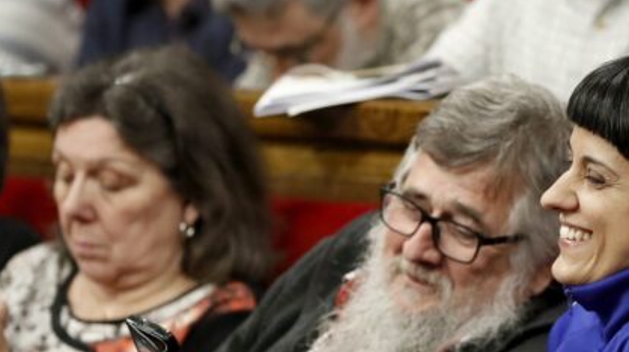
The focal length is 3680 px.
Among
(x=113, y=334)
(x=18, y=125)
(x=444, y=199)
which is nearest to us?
(x=444, y=199)

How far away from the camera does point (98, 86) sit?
17.8 feet

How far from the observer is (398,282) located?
4.46m

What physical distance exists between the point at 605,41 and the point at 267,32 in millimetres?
1031

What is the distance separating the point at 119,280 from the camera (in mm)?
5355

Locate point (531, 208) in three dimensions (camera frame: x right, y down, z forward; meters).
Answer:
(0.26, 0.04, 4.37)

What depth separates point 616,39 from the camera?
5.84 m

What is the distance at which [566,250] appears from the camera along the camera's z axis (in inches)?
144

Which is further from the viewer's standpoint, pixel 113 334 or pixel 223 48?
pixel 223 48

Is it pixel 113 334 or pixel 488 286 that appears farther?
pixel 113 334

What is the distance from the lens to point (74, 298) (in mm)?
5476

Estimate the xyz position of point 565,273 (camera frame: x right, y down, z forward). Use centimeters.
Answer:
(25, 10, 364)

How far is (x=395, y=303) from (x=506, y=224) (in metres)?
0.17

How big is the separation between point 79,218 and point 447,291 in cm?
106

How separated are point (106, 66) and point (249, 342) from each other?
736mm

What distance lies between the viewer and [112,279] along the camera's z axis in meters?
5.34

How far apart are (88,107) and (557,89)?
34.5 inches

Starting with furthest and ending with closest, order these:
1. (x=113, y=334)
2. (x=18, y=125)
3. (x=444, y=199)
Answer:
1. (x=18, y=125)
2. (x=113, y=334)
3. (x=444, y=199)

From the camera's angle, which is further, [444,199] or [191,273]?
[191,273]

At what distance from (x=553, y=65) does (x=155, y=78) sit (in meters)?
0.83

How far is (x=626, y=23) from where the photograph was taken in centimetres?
584

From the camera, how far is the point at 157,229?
5.35 metres

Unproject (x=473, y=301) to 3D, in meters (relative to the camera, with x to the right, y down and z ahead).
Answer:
(0.19, 0.15, 4.39)
